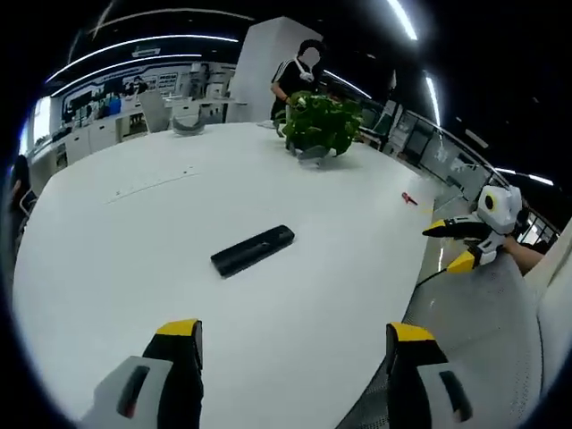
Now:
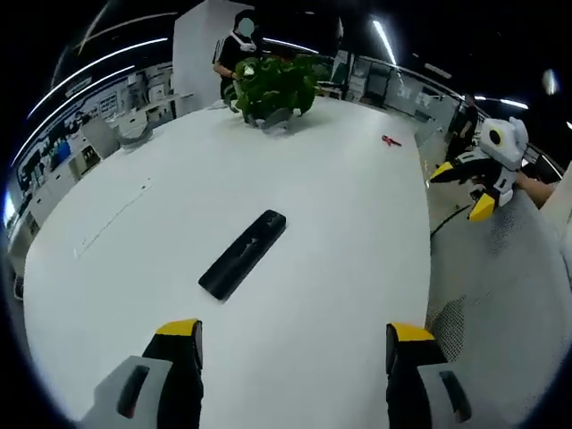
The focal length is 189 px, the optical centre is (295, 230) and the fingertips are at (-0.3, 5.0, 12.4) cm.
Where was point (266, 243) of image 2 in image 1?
[274, 248]
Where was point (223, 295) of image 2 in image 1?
[228, 273]
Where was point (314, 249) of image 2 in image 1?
[310, 265]
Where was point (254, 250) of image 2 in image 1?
[262, 251]
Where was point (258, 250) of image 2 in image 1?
[266, 251]
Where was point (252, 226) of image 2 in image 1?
[265, 233]
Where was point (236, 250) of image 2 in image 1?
[247, 245]
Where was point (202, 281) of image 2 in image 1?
[214, 257]
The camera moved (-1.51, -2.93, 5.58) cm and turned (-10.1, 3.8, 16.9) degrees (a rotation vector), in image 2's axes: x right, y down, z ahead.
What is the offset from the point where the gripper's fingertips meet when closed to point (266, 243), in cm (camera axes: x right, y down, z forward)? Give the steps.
Same point in image 1: (274, 248)
Lens distortion: small
Without the rotation = (274, 248) rotated by (10.1, -3.8, -16.9) degrees = (263, 222)
Disparity in y = 222 - 243 = -21 px
Pixels from centre = 222 - 230 = -8 px
Depth = (focal length * move down - pixels from centre * move ahead) / disparity = (189 * (-2.93) - (-8) * 5.58) / (-21) = (-553.77 - (-44.64)) / (-21) = -509.13 / (-21) = 24.2 cm
Right of the camera = (x - centre x) * depth / focal length = (266 - 295) * 24.2 / 189 = -3.7 cm
Down from the camera = (y - centre y) * depth / focal length = (243 - 230) * 24.2 / 189 = 1.7 cm
Offset = (right, down, depth) - fingertips = (-3.7, 1.7, 24.2) - (-0.3, 5.0, 12.4) = (-3.4, -3.3, 11.8) cm
If I closed now, would that point be between the fingertips? no
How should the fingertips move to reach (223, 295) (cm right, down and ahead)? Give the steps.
Same point in image 1: (228, 273)
Lens distortion: small
Without the rotation = (228, 273) rotated by (10.1, -3.8, -16.9) degrees = (227, 259)
Disparity in y = 259 - 295 = -36 px
Pixels from centre = 259 - 230 = 29 px
Depth = (focal length * move down - pixels from centre * move ahead) / disparity = (189 * (-2.93) - 29 * 5.58) / (-36) = (-553.77 - 161.82) / (-36) = -715.59 / (-36) = 19.9 cm
Right of the camera ≈ -8.3 cm
Down from the camera ≈ 7.5 cm
Offset = (right, down, depth) - fingertips = (-8.3, 7.5, 19.9) - (-0.3, 5.0, 12.4) = (-8.0, 2.5, 7.5) cm
If I closed now, would that point be between the fingertips? no
